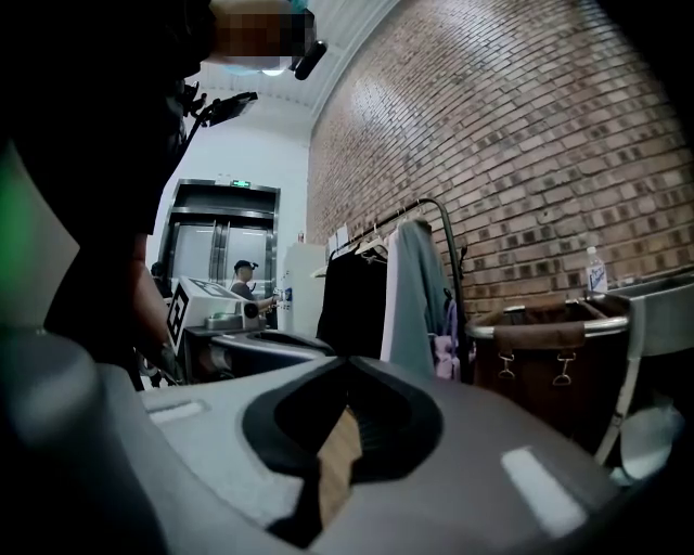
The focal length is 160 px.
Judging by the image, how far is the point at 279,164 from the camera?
2.722 metres

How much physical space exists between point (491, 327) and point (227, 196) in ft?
11.559

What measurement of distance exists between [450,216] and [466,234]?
0.131 m

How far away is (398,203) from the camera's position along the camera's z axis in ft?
3.337

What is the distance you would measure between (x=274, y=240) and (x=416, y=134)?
96.87 inches

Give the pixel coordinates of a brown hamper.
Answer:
(553, 346)

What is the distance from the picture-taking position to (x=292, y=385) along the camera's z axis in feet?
0.218

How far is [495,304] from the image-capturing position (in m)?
0.539

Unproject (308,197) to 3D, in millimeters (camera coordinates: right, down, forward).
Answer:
(-757, -1490, 2852)

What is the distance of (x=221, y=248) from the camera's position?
229.2 cm

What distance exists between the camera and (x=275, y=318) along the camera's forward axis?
2459 millimetres

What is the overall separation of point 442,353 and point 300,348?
47.1cm

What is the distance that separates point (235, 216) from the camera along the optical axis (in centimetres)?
236.8

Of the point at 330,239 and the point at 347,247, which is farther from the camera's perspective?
the point at 330,239

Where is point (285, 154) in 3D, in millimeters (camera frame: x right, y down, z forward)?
(-1301, -2533, 2796)

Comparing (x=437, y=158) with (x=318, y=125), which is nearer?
(x=437, y=158)

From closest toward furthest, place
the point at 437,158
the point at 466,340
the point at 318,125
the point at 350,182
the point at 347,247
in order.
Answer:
the point at 466,340 < the point at 437,158 < the point at 347,247 < the point at 350,182 < the point at 318,125

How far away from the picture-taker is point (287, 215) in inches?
107.60
